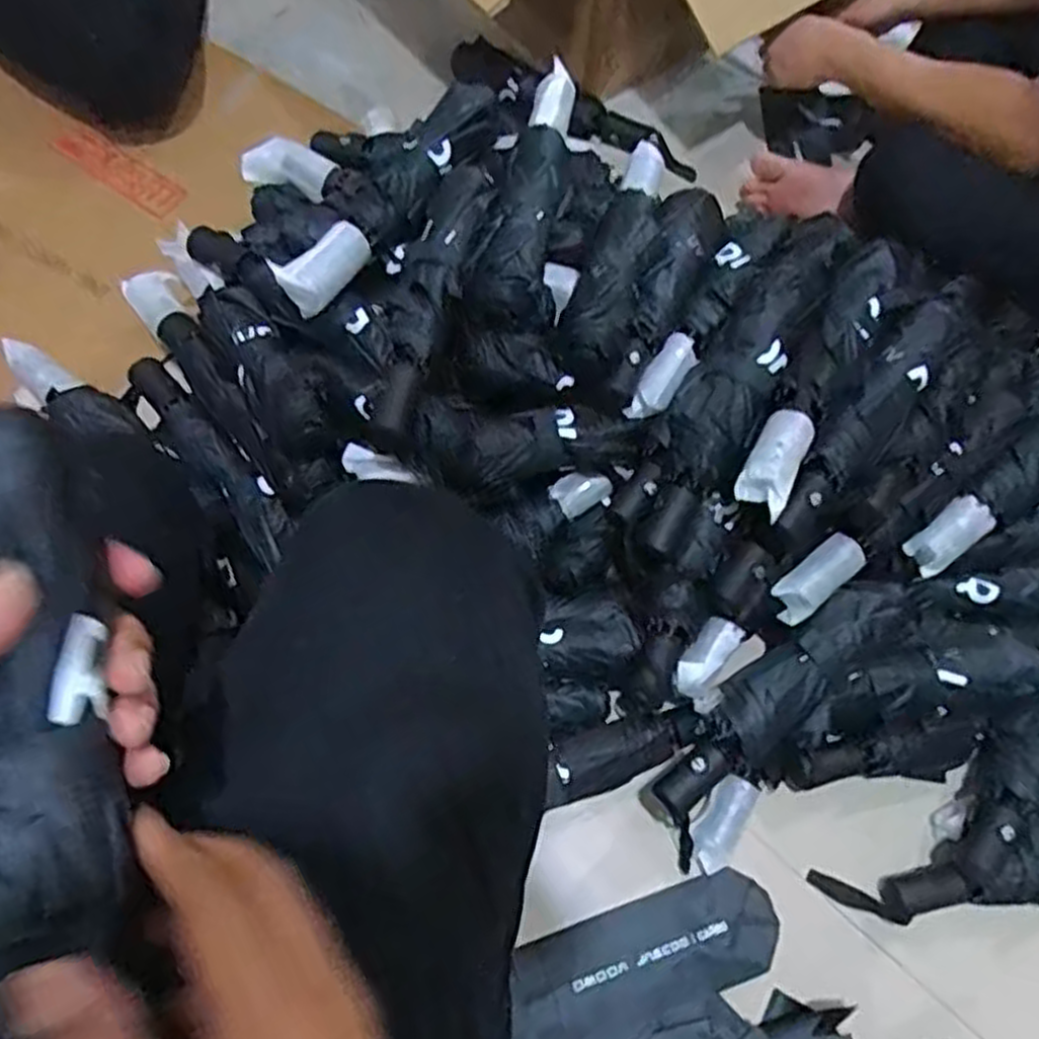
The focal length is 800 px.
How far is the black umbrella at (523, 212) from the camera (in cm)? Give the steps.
Edge pixels: (557, 57), (528, 332)
Actual size ≈ 24.5 cm
Size in the image = √((557 - 528)² + (332 - 57)²) = 277 px
Distance from the camera = focal length · actual size / size in the image = 800 · 24.5 / 277 = 70.8 cm
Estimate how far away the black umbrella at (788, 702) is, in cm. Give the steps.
Edge pixels: (908, 588), (678, 844)
Actual size ≈ 28.2 cm
Size in the image = √((908 - 678)² + (844 - 588)²) = 344 px
Distance from the camera = focal length · actual size / size in the image = 800 · 28.2 / 344 = 65.6 cm
